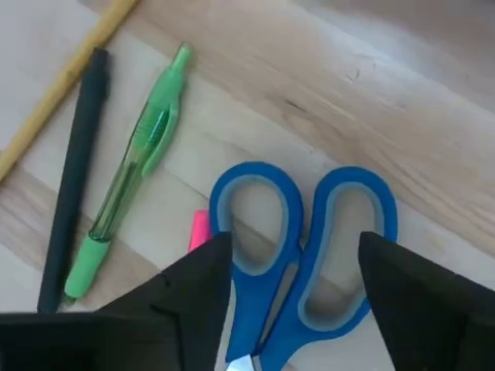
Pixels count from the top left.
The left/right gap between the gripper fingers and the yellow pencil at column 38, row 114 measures 4.9 inches left.
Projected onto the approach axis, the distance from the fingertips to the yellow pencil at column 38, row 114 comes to 2.8 inches.
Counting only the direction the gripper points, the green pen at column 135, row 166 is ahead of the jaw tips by 2.0 inches.
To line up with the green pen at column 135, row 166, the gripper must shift left.
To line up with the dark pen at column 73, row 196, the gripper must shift left.
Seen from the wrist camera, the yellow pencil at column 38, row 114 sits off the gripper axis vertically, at 1.2 inches up.
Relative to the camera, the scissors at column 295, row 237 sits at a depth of 5.4 inches.
